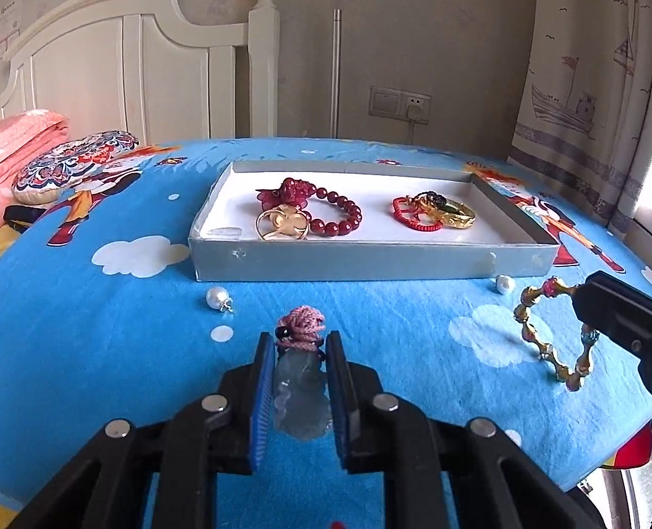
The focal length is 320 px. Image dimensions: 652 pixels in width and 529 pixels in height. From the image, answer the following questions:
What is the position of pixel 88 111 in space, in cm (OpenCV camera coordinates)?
(-83.5, -55.5, 81.6)

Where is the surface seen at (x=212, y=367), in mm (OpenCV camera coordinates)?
(-57, 52, 149)

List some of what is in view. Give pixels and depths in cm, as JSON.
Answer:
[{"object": "pale jade pendant", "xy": [300, 399], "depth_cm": 11.1}, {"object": "grey tray", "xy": [369, 260], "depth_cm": 20.6}, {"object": "blue bedspread", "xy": [104, 338], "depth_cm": 15.1}]

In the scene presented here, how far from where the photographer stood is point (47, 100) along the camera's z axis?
0.777 m

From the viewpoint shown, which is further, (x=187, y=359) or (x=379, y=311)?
(x=379, y=311)

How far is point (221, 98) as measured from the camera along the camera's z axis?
0.805 m

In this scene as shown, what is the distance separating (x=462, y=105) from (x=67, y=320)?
994 mm

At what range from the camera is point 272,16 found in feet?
2.138

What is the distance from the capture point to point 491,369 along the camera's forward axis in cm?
15.8

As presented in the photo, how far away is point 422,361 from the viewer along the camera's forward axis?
0.534 feet

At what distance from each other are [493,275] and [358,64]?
783 millimetres

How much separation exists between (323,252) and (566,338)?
186 mm

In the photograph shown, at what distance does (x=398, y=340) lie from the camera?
174 mm

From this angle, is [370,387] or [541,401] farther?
[541,401]

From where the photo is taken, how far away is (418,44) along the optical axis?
718 millimetres

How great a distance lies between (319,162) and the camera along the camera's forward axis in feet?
1.098

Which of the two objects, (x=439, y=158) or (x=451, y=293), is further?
(x=439, y=158)

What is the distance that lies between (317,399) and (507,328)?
14.4 cm
